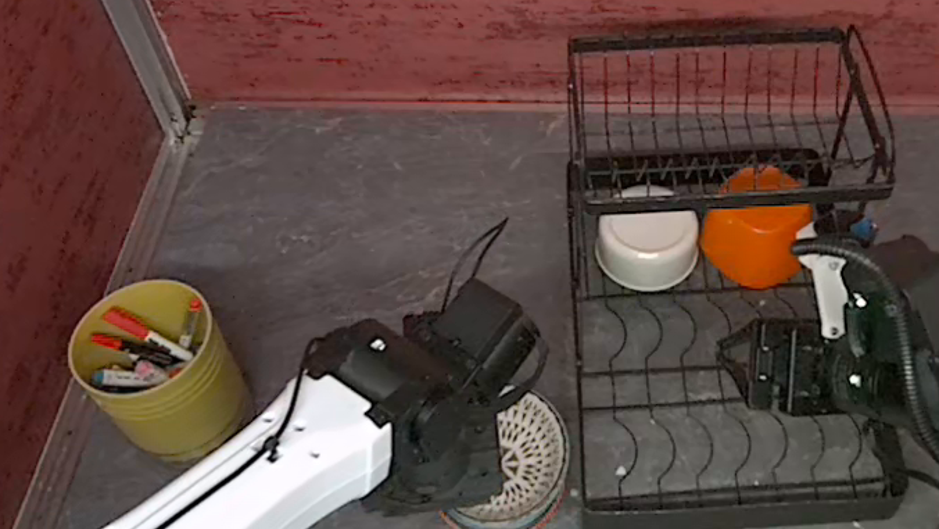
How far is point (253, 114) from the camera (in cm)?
123.5
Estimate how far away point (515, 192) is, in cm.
116.3
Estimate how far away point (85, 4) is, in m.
1.083
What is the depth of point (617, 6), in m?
1.146
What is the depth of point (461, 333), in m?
0.649
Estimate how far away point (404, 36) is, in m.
1.188
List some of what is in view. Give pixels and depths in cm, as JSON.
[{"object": "yellow-green pen cup", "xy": [150, 354], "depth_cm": 90.4}]
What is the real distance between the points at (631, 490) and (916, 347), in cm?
40.1
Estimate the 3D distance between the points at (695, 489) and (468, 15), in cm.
59.4
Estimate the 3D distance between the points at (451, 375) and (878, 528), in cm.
50.2
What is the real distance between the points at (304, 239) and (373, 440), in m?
0.615
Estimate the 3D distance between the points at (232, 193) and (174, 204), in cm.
6.9
